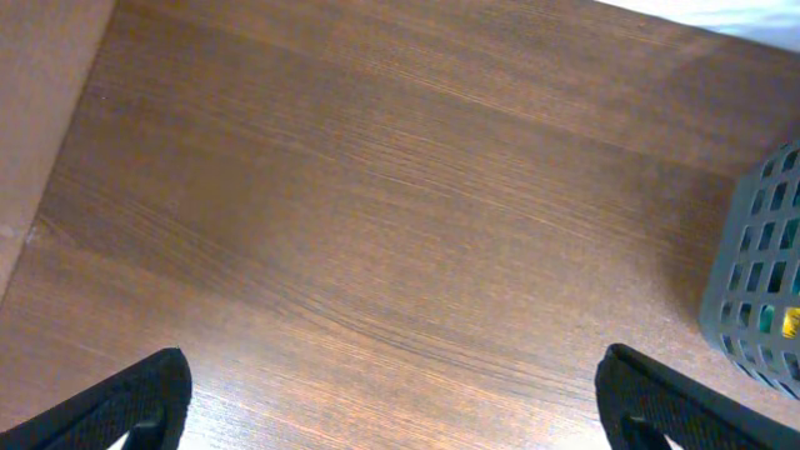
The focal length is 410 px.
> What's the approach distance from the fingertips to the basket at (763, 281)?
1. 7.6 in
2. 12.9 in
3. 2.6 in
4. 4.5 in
1
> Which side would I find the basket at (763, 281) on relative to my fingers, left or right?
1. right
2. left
1
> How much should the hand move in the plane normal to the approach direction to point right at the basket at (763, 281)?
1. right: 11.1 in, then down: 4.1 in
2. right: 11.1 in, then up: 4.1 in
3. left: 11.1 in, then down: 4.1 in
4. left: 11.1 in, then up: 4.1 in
1
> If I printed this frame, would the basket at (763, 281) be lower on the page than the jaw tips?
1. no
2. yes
1
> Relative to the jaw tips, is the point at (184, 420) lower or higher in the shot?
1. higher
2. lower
2
